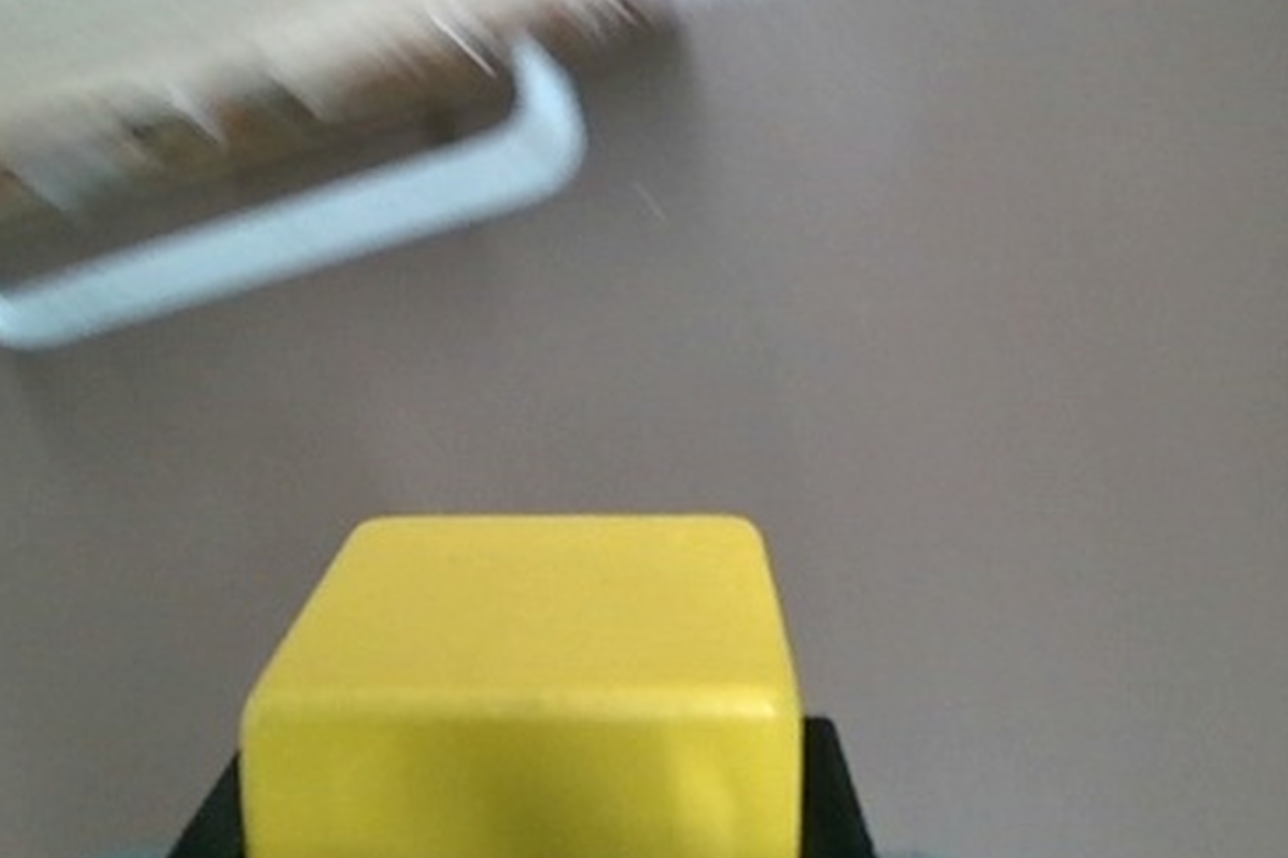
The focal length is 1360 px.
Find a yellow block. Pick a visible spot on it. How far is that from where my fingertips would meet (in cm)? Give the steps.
Where the fingertips would meet: at (556, 789), depth ~ 16.4 cm
Yellow block: at (523, 726), depth ~ 12.5 cm
Ahead = object depth - fingertip depth = 12.5 - 16.4 = -3.9 cm
Right of the fingertips ~ 0.0 cm
Down from the fingertips ~ -2.0 cm
Distance = sqrt(ahead**2 + right**2 + down**2) = sqrt((-3.9)**2 + 0.0**2 + (-2.0)**2) = 4.4 cm
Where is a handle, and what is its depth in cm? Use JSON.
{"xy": [502, 169], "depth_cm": 41.6}
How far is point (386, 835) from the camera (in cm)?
12.6
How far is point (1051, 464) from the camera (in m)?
0.546
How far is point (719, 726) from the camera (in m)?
0.125
